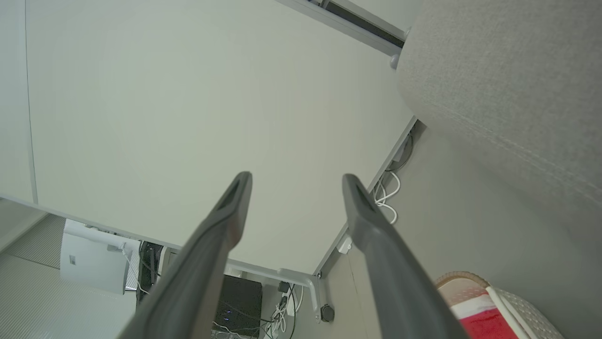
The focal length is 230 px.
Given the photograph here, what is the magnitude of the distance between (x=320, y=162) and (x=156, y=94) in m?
0.56

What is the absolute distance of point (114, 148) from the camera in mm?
750

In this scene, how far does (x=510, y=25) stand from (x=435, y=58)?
4.11 inches

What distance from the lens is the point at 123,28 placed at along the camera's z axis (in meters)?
0.59

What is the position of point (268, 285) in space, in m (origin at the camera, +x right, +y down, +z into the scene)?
(-0.280, 1.093, 2.143)

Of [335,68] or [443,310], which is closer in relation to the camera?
[443,310]

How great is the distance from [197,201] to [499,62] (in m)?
0.90

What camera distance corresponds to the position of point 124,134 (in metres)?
0.73

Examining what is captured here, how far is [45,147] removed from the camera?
0.73 meters

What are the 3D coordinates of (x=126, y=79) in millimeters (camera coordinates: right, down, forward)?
(-499, -258, 652)

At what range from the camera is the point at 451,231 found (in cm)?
57.9

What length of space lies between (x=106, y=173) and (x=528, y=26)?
3.504 feet

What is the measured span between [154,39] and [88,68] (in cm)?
22.3

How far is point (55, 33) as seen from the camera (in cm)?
58.0

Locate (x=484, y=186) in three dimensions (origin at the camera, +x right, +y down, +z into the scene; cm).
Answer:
(44.2, 4.4, 53.3)

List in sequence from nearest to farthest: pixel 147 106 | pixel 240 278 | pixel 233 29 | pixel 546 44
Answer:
pixel 546 44 → pixel 233 29 → pixel 147 106 → pixel 240 278

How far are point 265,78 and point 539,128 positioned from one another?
2.053 ft

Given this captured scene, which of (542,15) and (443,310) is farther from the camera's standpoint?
(542,15)

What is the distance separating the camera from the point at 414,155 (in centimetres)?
80.0

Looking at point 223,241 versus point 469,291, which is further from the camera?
point 469,291

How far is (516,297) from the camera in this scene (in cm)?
33.9

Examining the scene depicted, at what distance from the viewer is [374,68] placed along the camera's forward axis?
673 mm

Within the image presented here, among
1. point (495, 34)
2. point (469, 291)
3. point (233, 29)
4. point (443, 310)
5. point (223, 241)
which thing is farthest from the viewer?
point (233, 29)
